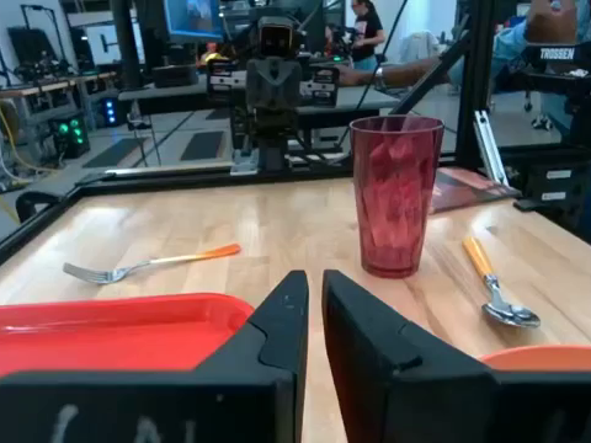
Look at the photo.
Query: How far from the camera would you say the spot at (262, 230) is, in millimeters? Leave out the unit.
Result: 573
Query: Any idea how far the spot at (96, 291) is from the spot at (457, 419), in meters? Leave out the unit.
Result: 0.475
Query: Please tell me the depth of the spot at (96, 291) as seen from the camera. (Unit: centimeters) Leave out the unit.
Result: 44.5
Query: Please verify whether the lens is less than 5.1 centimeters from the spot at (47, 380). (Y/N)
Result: Y
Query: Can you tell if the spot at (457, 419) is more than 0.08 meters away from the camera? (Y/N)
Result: N
